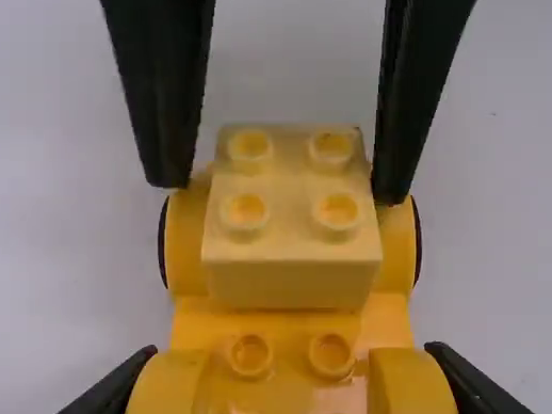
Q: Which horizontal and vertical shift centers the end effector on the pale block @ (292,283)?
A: 0.0 centimetres to the left and 2.7 centimetres up.
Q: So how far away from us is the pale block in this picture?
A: 7.8 centimetres.
